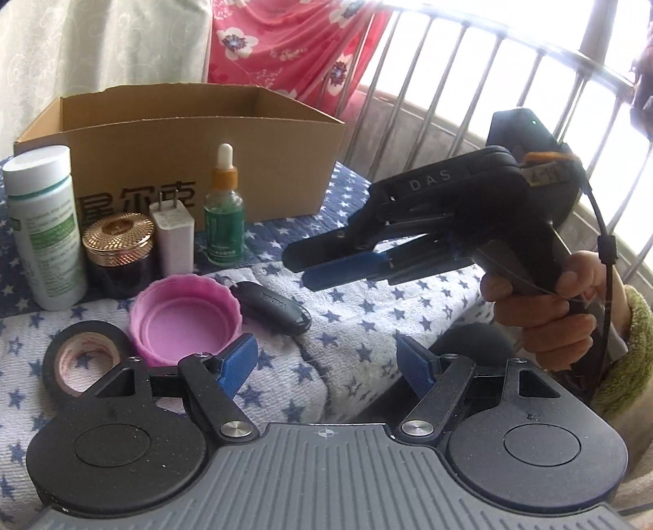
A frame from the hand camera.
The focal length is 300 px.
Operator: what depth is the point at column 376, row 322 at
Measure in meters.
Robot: 0.236 meters
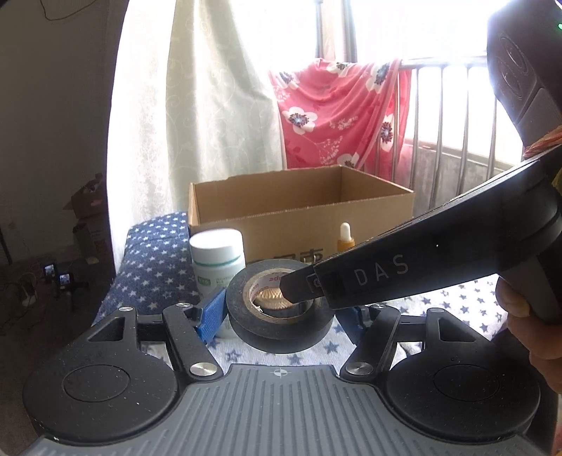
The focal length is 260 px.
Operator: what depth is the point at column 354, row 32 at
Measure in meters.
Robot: 1.522 meters
